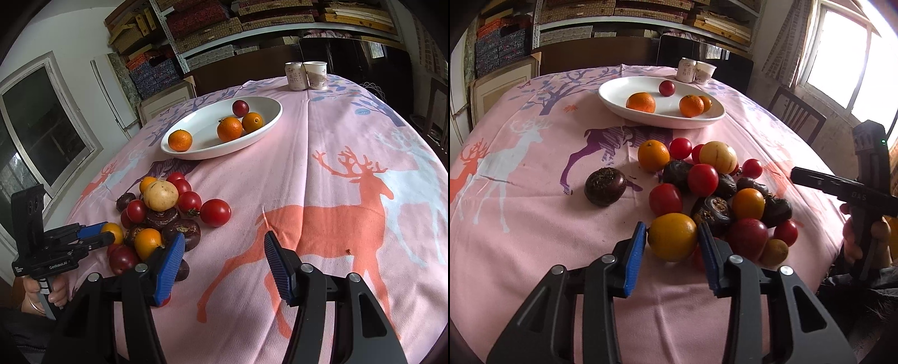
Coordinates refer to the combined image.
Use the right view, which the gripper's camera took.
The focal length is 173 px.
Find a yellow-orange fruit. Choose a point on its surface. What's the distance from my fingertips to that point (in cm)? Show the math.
Where the fingertips would meet: pixel (671, 228), depth: about 13.1 cm
Yellow-orange fruit: pixel (672, 241), depth: about 11.0 cm
Ahead = object depth - fingertip depth = 11.0 - 13.1 = -2.1 cm
Right of the fingertips: about 0.1 cm
Down from the fingertips: about 0.3 cm
Distance = sqrt(ahead^2 + right^2 + down^2) = sqrt((-2.1)^2 + 0.1^2 + 0.3^2) = 2.1 cm
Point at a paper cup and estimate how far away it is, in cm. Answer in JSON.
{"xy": [705, 73], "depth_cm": 51.8}
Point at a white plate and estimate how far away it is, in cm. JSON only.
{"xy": [663, 122], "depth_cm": 23.5}
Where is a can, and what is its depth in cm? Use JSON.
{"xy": [687, 69], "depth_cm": 50.4}
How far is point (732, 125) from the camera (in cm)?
34.4
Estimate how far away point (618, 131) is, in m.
0.247
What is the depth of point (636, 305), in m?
0.098
